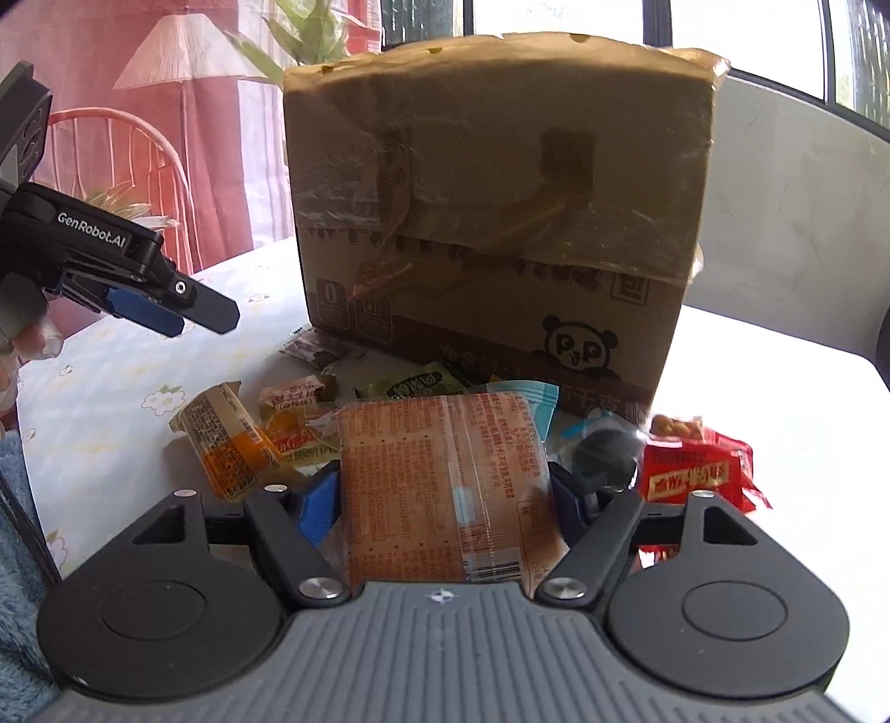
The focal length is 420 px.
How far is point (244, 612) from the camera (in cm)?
4.7
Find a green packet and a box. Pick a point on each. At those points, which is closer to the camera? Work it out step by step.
Green packet: at (431, 380), depth ~ 26.9 cm
Box: at (499, 202), depth ~ 21.1 cm
Depths: 21.1 < 26.9
Answer: box
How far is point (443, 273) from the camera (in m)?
0.247
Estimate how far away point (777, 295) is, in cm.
117.7
